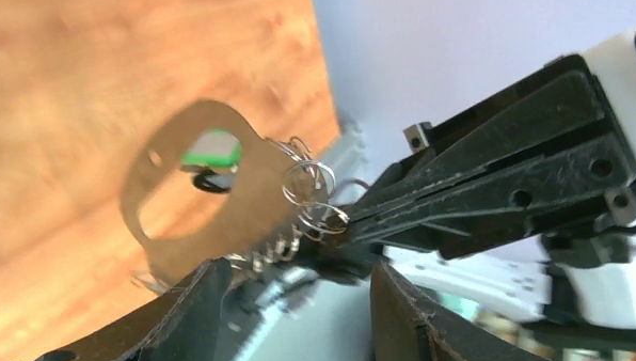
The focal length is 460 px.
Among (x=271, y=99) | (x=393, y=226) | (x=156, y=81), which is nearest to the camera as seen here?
(x=393, y=226)

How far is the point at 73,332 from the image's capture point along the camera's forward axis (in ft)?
1.136

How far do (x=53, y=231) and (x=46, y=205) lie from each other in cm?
2.0

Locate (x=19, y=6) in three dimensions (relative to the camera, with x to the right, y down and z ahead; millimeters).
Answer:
(-208, -121, 320)

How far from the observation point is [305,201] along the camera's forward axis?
0.205m

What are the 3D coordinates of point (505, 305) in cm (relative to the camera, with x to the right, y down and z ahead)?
(21.0, 14.1, 51.5)

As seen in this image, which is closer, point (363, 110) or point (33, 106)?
point (33, 106)

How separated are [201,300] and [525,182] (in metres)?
0.151

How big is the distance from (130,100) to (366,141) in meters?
0.503

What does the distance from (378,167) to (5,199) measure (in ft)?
2.101

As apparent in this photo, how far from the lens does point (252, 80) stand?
56.1 centimetres

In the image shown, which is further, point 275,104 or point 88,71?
point 275,104

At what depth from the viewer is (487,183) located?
0.200 metres

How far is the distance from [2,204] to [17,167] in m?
0.028

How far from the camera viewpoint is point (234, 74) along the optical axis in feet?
1.738

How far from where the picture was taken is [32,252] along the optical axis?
32.2 centimetres

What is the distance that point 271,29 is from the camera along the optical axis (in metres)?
0.599

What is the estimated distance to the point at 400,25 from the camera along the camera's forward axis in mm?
725

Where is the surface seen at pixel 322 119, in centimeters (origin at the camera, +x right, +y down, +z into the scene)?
(0.6, -9.3, 71.8)

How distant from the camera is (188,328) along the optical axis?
0.095 meters

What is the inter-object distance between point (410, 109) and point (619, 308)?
1.427 ft

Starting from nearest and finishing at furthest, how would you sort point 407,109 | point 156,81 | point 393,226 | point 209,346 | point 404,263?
1. point 209,346
2. point 393,226
3. point 156,81
4. point 404,263
5. point 407,109

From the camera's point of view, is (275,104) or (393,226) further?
(275,104)
